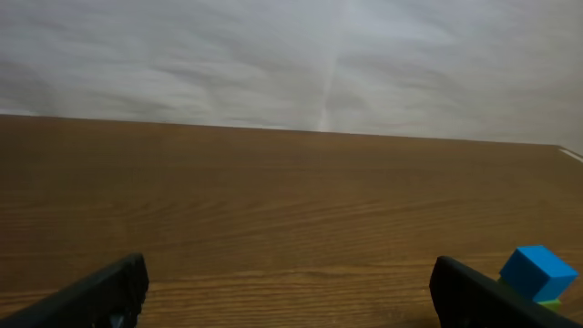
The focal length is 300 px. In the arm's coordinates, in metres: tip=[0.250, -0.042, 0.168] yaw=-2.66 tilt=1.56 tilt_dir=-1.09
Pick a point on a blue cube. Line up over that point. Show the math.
Blue cube: pixel (538, 271)
Where the gripper would land: below the image
Offset right in the image ≈ 0.184 m
Offset up in the image ≈ 0.090 m
Image right, in the arm's axes = (cos(yaw), sin(yaw)) = (cos(-2.66), sin(-2.66)) = (-0.886, -0.463)
Image up, in the arm's axes = (-sin(yaw), cos(yaw)) = (0.463, -0.886)
Move = offset right · image right + offset up · image up = 0.184 · (-0.886, -0.463) + 0.090 · (0.463, -0.886) = (-0.121, -0.165) m
New position = tip + move = (0.250, -0.042) + (-0.121, -0.165) = (0.129, -0.207) m
Length of the move = √((-0.121)² + (-0.165)²) = 0.205 m
Lined up before moving (within 0.02 m)? 0.205 ≥ 0.02, so no
